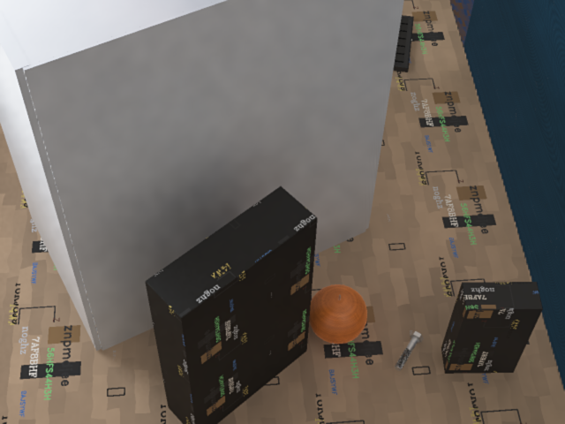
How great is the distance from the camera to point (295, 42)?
3.219 ft

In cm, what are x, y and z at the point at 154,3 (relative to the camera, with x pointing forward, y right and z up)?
(88.2, -12.1, 19.7)

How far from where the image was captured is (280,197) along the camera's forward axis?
40.10 inches

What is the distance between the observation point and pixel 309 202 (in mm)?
1226

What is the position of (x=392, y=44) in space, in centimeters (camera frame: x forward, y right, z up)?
(106.8, 12.6, 19.2)

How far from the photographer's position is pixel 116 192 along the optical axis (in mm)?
1012

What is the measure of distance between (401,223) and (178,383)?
456mm

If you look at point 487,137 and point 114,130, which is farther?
point 487,137

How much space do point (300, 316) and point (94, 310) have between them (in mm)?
256

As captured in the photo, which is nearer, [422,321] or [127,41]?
[127,41]

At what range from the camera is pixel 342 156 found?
3.889 ft

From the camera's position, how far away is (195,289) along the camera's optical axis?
94.5 cm

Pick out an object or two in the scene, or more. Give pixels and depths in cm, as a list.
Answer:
- bolt (409, 349): 123.1 cm

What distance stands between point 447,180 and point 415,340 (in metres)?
0.295

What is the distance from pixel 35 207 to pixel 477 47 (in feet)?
4.794

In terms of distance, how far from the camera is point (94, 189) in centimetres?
99.0

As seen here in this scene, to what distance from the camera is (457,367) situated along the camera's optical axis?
121.2cm

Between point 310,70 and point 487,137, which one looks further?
point 487,137
